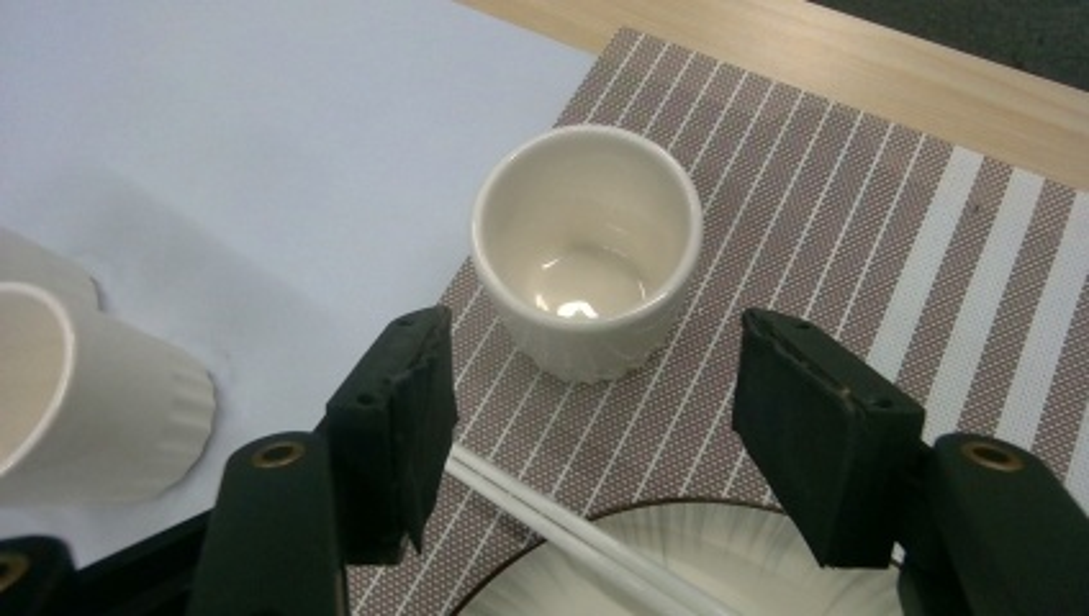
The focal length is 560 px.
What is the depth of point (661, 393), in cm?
20.3
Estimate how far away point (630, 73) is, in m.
0.253
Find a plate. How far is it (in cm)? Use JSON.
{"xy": [730, 545], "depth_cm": 16.7}
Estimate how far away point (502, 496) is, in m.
0.160
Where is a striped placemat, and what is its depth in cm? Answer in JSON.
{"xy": [882, 234], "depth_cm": 21.5}
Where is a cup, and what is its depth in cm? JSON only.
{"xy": [586, 216], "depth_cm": 20.1}
